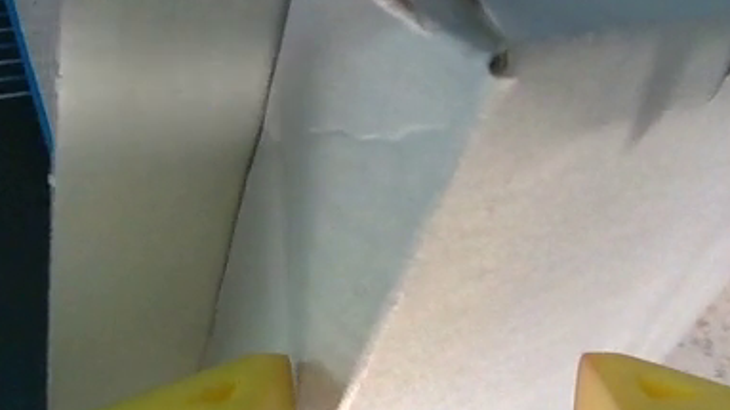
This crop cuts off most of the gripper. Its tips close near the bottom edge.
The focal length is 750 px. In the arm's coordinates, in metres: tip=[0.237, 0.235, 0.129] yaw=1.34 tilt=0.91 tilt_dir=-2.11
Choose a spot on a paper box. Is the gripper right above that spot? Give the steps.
Paper box: at (574, 206)
Where the gripper would land: (435, 395)
Offset right in the picture ~ 0.009 m
Offset up in the picture ~ 0.024 m
Picture right, in the arm's axes = (cos(yaw), sin(yaw)) = (cos(1.34), sin(1.34)) = (0.229, 0.973)
Picture up, in the arm's axes = (-sin(yaw), cos(yaw)) = (-0.973, 0.229)
Move = offset right * picture right + offset up * picture up = 0.009 * (0.229, 0.973) + 0.024 * (-0.973, 0.229) = (-0.021, 0.014) m
New position = tip + move = (0.237, 0.235) + (-0.021, 0.014) = (0.216, 0.249) m
Distance to move = sqrt((-0.021)**2 + 0.014**2) = 0.025 m
Lined up (within 0.02 m)? 0.025 >= 0.02, so no
